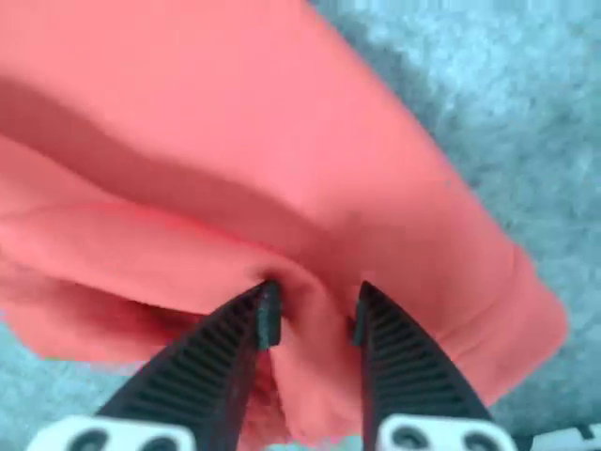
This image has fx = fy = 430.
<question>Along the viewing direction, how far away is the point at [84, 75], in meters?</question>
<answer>Close to 0.130 meters.</answer>
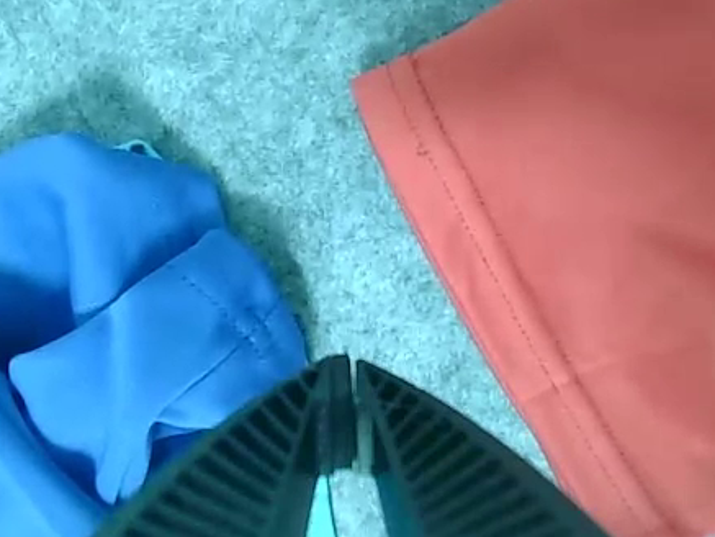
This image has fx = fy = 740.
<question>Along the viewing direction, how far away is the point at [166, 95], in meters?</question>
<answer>Close to 0.197 meters.</answer>
